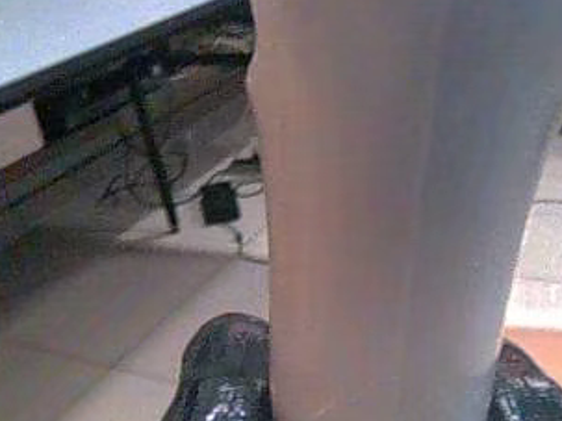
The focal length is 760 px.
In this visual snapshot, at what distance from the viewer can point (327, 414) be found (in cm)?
6.4

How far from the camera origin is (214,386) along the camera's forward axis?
69 millimetres

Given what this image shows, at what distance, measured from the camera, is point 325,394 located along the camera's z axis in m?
0.06

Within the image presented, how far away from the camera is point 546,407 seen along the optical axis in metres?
0.08

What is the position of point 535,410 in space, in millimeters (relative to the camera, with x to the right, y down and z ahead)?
(26, 20, 74)

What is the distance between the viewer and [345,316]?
6.1cm

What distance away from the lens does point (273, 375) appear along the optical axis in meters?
0.07

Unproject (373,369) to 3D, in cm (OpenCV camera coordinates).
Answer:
(0.8, 1.3, 6.2)

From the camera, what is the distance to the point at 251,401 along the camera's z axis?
0.222 feet

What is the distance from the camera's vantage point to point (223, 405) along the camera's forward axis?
66 millimetres

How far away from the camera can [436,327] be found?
0.06 meters
